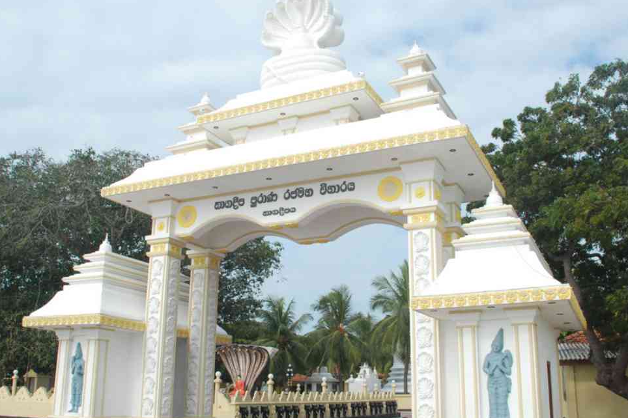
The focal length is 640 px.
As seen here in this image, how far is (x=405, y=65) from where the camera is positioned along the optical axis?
9661mm

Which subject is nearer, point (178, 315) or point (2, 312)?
point (178, 315)

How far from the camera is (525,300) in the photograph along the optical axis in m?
6.76

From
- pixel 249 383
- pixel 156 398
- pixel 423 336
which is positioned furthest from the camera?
pixel 249 383

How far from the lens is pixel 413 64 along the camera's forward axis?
9621 mm

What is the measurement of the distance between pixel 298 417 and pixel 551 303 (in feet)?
41.5

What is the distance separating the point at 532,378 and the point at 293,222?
4.16 metres

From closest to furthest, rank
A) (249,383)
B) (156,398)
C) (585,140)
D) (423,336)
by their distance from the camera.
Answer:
1. (423,336)
2. (156,398)
3. (585,140)
4. (249,383)

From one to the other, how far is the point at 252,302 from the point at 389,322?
33.8 feet

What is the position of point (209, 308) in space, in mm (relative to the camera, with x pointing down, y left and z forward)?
(1721, 1798, 11025)

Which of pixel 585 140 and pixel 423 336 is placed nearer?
pixel 423 336

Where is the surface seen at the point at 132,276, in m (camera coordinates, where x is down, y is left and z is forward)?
(1.14, 3.07, 10.87)

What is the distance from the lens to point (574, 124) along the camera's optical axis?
1406 centimetres

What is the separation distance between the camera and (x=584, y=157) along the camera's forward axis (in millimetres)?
14083

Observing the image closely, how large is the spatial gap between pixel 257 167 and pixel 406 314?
22880mm

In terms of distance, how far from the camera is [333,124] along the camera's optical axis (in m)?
10.0

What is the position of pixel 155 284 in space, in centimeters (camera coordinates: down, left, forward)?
(122, 256, 1038)

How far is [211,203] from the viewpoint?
1039 cm

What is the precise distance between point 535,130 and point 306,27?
5937mm

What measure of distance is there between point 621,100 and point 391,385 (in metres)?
24.9

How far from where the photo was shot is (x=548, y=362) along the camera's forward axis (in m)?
7.97

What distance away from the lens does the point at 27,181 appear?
20827 millimetres

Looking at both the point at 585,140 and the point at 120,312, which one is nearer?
the point at 120,312
